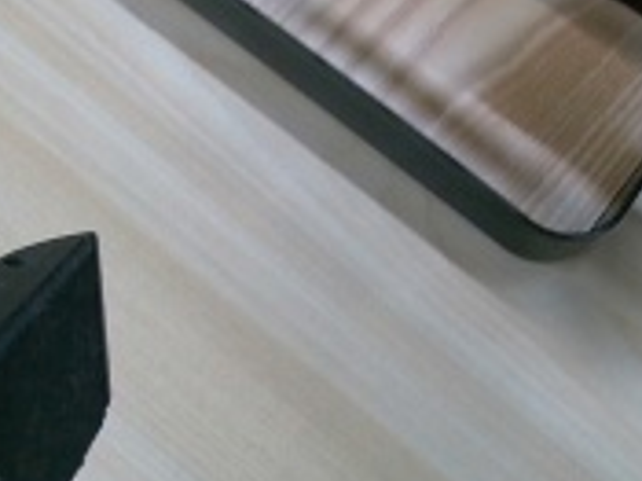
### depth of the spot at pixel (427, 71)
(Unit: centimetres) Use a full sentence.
The estimated depth of the spot at pixel (427, 71) from the camera is 25.5 cm.

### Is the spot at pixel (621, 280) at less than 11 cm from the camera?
No.

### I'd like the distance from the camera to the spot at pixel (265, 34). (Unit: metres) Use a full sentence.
Relative to the camera, the spot at pixel (265, 34) sits at a depth of 0.244 m.

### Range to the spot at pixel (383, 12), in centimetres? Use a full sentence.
The camera sees the spot at pixel (383, 12) at a depth of 26.1 cm.

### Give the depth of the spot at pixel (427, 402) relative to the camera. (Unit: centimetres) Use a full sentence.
The camera sees the spot at pixel (427, 402) at a depth of 23.3 cm.

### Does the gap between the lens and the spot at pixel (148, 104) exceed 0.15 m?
Yes.

